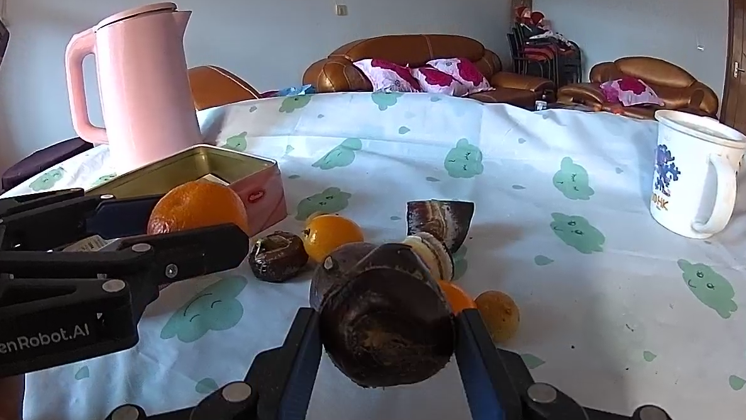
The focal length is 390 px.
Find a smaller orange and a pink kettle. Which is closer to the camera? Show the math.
Smaller orange: pixel (326, 232), depth ≈ 24.1 cm
Pink kettle: pixel (138, 50), depth ≈ 37.4 cm
Compare the depths: 24.1 < 37.4
Closer to the camera: smaller orange
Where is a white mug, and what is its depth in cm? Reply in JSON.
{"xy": [697, 161], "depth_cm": 23.6}
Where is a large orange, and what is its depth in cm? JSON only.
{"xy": [197, 203], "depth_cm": 14.7}
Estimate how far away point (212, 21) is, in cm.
218.4
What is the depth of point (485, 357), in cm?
8.7
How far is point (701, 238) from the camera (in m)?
0.259
